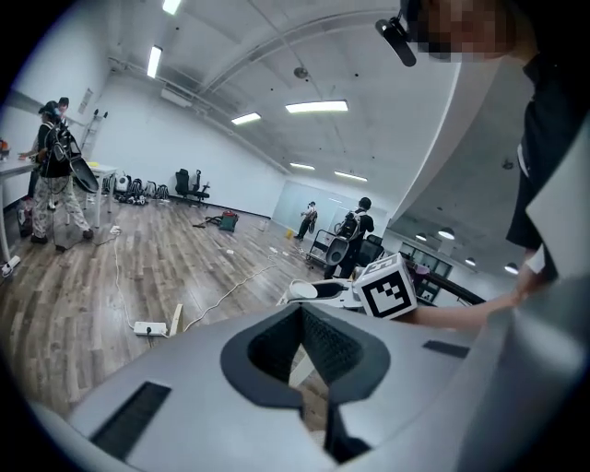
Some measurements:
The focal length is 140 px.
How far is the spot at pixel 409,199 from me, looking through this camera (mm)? Approx. 2369 millimeters
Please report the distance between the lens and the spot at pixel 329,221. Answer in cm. Approx. 566.1 centimeters
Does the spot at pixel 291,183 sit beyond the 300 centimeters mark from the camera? Yep
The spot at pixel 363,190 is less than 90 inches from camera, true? Nope
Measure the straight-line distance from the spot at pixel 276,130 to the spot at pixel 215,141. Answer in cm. Approx. 221.8 centimeters
